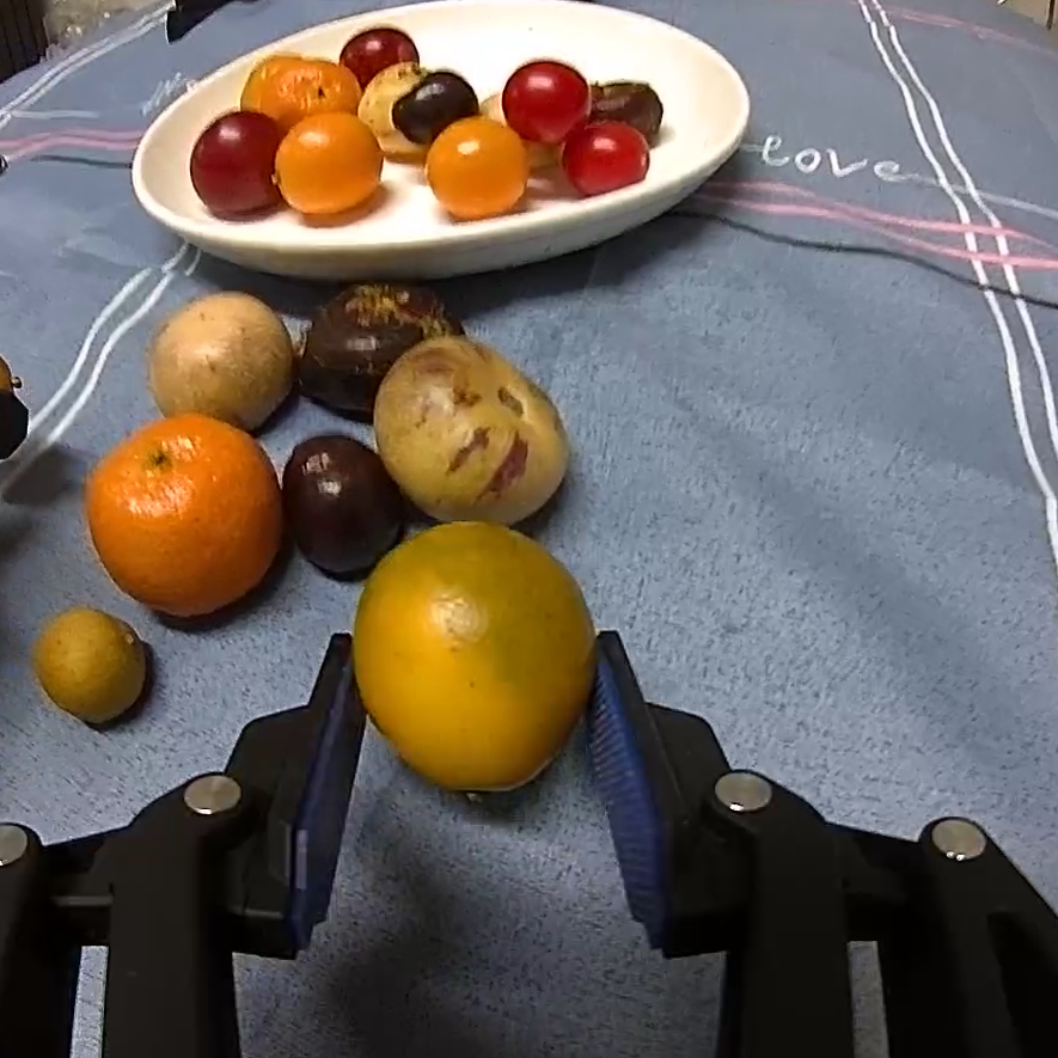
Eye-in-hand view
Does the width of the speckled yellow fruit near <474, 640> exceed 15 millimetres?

yes

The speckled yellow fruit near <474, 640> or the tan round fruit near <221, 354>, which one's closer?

the speckled yellow fruit

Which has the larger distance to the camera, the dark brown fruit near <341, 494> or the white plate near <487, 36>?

the white plate

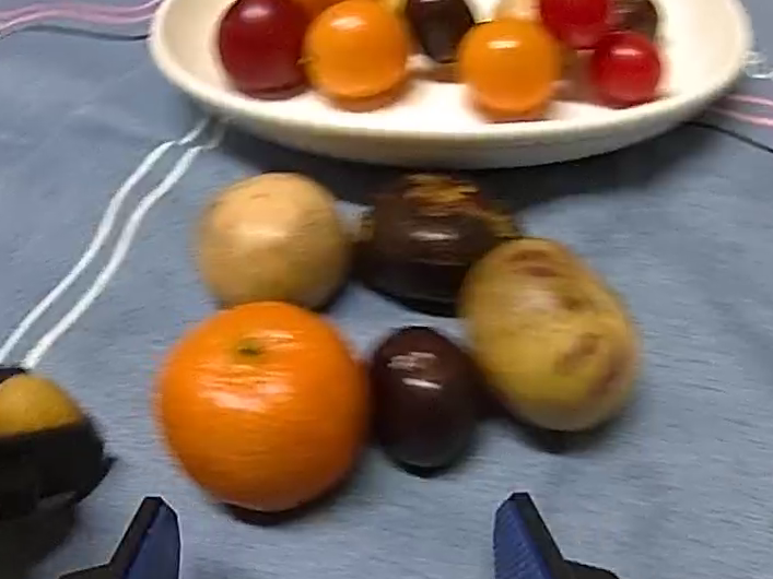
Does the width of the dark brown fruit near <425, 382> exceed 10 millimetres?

yes

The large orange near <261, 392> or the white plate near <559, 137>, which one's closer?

the large orange

